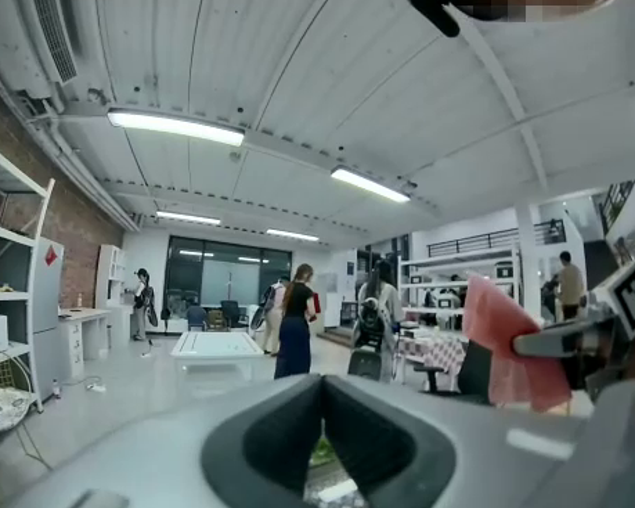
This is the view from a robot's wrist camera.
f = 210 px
For the spot at pixel (341, 312) versus the spot at pixel (169, 107), the deeper object is the spot at pixel (341, 312).
Between the spot at pixel (302, 236) and the spot at pixel (260, 368), the one closer to the camera is the spot at pixel (260, 368).
The distance from the camera to the spot at pixel (129, 291) is 3.69m.
The range from the camera to the spot at pixel (162, 224) is 4.25m.
The camera is separated from the spot at pixel (168, 313) by 4.12m.
